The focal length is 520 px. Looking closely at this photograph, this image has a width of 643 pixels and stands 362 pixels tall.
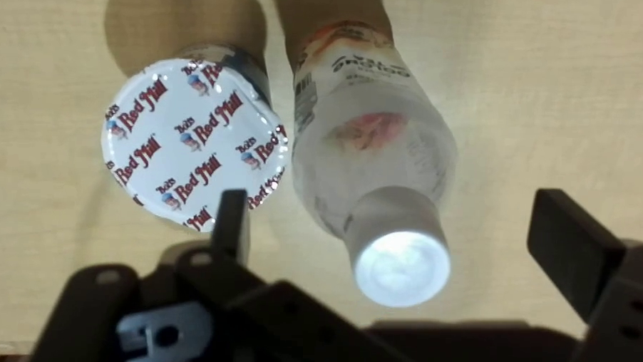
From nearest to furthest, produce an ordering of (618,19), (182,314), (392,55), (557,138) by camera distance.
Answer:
(182,314)
(392,55)
(618,19)
(557,138)

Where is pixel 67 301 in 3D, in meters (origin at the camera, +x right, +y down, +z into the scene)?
(-0.049, 0.023, 0.099)

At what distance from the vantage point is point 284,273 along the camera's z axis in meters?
0.422

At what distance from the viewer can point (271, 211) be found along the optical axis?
1.290 feet

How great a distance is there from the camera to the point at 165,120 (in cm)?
26.4

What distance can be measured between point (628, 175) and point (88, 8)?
39.2 centimetres

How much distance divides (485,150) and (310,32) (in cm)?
15.1

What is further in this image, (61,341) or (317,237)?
(317,237)

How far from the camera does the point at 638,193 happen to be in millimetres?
404

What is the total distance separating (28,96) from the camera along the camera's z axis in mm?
339

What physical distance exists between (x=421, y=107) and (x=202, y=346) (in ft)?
0.411

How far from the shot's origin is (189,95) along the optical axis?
0.843 ft

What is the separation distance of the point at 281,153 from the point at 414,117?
99mm

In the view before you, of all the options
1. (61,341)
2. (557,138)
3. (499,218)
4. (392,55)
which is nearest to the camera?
(61,341)

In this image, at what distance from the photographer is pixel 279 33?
1.079 feet

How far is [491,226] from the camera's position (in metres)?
0.412

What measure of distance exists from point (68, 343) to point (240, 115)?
0.610 feet

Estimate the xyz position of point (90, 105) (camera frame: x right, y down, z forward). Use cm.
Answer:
(-15.6, -5.1, 34.4)

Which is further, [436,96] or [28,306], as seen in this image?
[28,306]

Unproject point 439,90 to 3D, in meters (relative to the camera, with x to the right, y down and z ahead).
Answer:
(0.079, -0.062, 0.355)

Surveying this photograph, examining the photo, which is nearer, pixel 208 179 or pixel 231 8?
pixel 208 179

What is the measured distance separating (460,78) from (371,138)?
0.621ft

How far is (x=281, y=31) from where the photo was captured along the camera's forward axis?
328 mm
